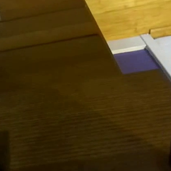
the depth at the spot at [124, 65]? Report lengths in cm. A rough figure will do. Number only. 117
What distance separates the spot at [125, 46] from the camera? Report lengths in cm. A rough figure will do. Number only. 126
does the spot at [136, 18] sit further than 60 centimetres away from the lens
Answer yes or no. yes
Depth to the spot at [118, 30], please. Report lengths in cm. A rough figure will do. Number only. 129
